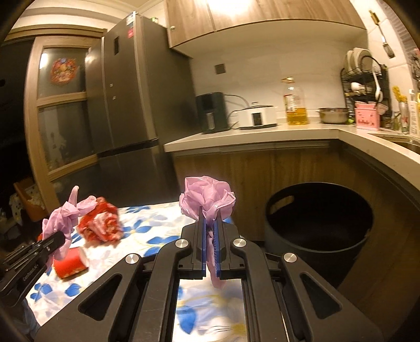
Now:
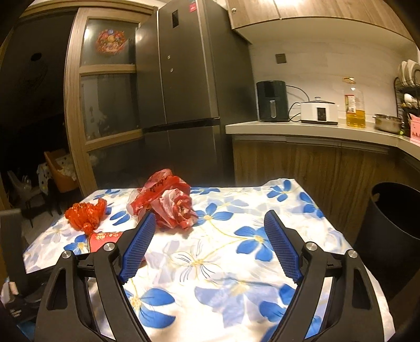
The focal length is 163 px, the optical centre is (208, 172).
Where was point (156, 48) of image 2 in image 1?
[101, 76]
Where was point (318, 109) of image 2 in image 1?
[253, 115]
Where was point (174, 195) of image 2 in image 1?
[104, 217]
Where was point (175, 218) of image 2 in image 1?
[106, 234]
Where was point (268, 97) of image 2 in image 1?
[206, 110]
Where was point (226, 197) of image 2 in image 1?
[152, 213]
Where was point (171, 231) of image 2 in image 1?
[106, 243]
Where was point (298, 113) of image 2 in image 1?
[238, 121]
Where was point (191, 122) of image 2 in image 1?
[134, 146]
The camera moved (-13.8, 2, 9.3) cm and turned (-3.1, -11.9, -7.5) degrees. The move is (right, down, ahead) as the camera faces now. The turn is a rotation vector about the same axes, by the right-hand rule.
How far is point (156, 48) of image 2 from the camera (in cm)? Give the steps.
Same point in image 1: (101, 76)
Lens distortion: too large to triangulate
Depth: about 86.0 cm
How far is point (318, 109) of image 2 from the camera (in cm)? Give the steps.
Same point in image 1: (253, 115)
Lens distortion: too large to triangulate
Depth: about 75.9 cm
